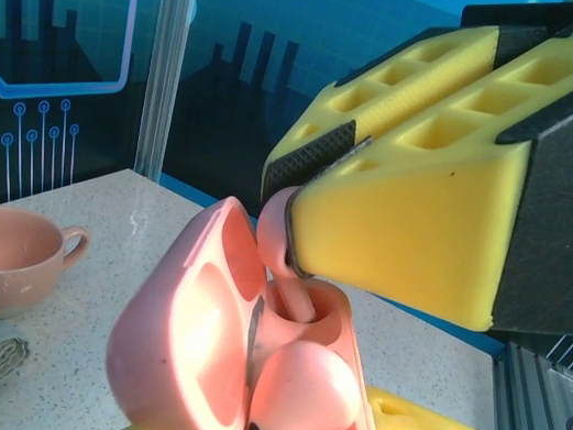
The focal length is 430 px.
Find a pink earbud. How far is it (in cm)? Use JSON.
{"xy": [272, 235], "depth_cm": 8.2}
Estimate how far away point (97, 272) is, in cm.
52.5
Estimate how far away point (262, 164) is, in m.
0.760
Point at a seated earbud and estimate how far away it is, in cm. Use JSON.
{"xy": [306, 399], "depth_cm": 5.4}
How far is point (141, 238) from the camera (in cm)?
61.6
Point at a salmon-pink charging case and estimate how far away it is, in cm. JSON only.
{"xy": [178, 340], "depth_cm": 4.7}
